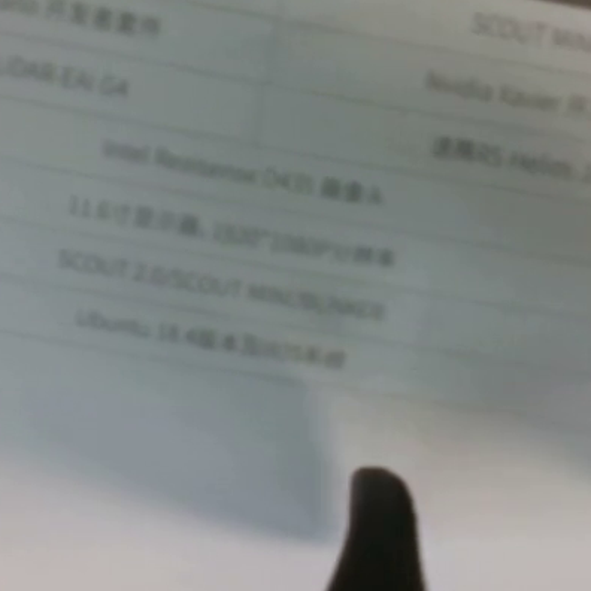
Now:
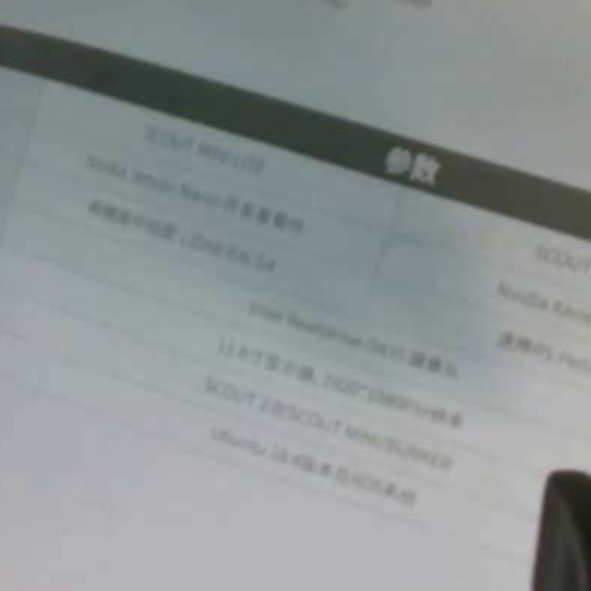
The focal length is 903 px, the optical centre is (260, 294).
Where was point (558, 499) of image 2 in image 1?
on the gripper
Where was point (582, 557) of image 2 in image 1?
on the gripper
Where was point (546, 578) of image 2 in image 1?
on the gripper
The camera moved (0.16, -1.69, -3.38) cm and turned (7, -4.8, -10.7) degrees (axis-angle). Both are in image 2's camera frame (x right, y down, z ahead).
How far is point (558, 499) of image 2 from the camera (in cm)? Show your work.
In image 1: it moves with the camera, so can't triangulate
Depth by eye ~ 10.8 cm
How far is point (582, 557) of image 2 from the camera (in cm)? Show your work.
In image 1: it moves with the camera, so can't triangulate
Depth by eye ~ 9.4 cm
